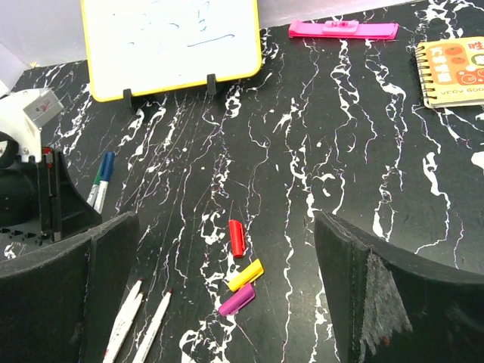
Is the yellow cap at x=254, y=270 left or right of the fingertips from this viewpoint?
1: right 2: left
1
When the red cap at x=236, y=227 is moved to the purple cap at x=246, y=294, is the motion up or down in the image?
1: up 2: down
2
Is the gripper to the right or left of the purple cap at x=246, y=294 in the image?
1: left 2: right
1
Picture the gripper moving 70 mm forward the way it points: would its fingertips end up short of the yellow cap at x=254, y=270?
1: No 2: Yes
1
